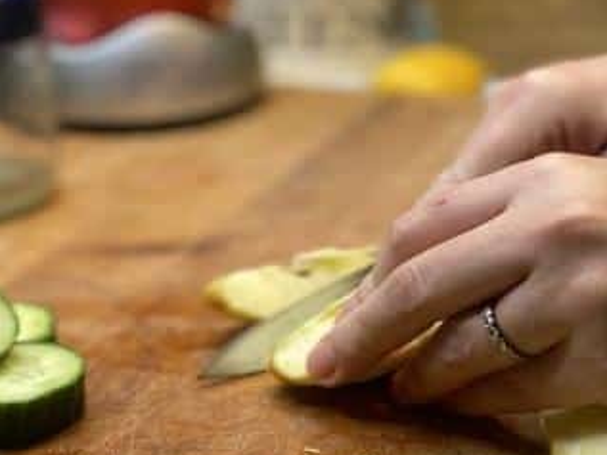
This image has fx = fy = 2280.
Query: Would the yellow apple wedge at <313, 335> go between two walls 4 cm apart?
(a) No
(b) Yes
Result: (b)
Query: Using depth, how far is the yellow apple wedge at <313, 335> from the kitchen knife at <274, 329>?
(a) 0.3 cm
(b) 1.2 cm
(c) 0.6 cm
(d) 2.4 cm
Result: (d)
